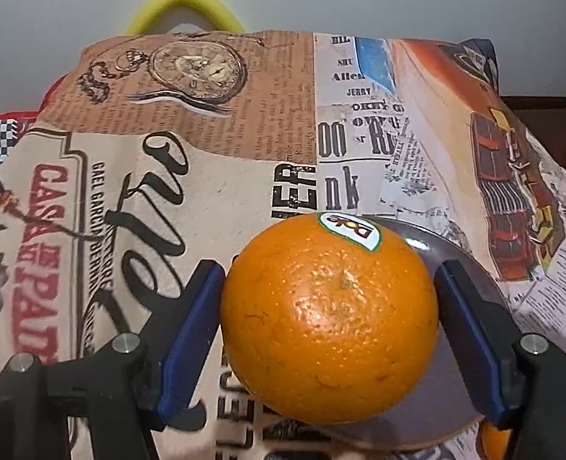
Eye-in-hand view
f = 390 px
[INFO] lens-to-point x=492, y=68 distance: 1.206 metres.
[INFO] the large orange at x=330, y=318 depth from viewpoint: 0.092 metres.
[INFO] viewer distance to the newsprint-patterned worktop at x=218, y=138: 0.398 metres.
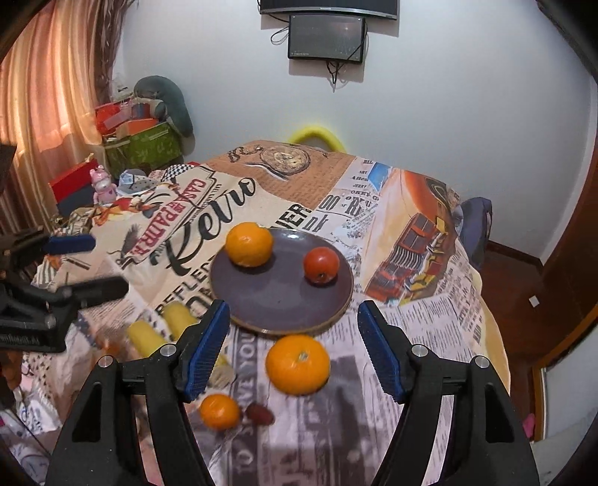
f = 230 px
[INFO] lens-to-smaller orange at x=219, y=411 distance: 0.157 metres.
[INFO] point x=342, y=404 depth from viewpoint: 0.194 metres.
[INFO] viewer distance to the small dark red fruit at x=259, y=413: 0.172 metres.
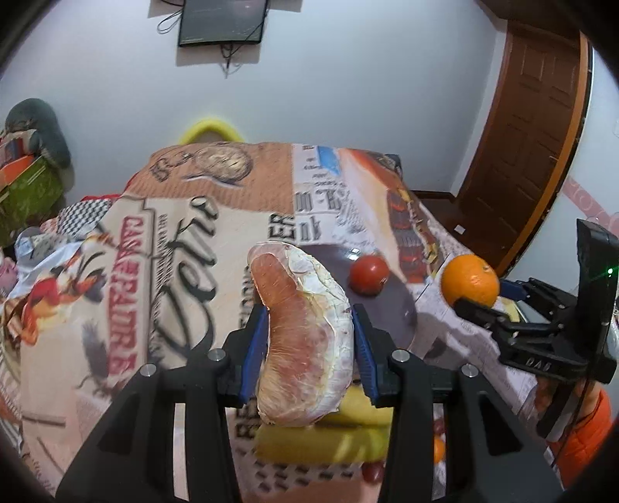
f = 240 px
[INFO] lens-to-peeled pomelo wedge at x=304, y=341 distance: 0.106 metres.
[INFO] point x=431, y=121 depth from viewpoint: 1.401 metres.
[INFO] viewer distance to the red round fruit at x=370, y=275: 0.274 metres.
